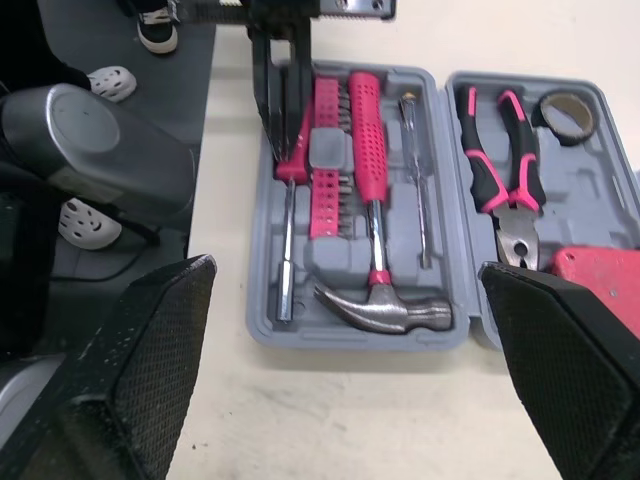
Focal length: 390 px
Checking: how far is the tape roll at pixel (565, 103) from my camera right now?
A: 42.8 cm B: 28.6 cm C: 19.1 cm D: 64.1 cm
B

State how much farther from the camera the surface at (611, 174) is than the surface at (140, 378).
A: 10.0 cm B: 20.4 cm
B

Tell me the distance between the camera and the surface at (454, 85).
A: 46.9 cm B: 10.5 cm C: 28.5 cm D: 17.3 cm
C

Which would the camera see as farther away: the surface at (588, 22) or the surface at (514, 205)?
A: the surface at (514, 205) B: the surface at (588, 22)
B

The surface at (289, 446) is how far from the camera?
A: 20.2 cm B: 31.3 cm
A

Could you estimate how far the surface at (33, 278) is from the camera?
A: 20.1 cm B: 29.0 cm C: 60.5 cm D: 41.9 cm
B

